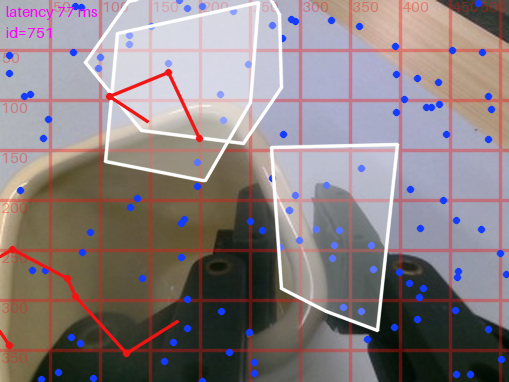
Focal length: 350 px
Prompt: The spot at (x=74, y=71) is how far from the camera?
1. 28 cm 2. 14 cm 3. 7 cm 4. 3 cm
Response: 1. 28 cm

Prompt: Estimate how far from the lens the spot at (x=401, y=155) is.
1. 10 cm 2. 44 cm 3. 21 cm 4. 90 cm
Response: 3. 21 cm

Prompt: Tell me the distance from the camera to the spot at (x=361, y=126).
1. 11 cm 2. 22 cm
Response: 2. 22 cm

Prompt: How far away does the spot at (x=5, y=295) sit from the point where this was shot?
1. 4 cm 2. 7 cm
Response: 2. 7 cm

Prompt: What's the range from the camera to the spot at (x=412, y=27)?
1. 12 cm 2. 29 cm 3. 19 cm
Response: 2. 29 cm

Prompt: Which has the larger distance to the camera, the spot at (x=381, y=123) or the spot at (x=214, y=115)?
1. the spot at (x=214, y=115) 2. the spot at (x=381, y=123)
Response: 2. the spot at (x=381, y=123)

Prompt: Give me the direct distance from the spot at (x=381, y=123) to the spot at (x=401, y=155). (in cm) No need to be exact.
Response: 3 cm

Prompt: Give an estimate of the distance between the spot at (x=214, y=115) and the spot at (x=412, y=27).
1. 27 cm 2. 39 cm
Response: 1. 27 cm

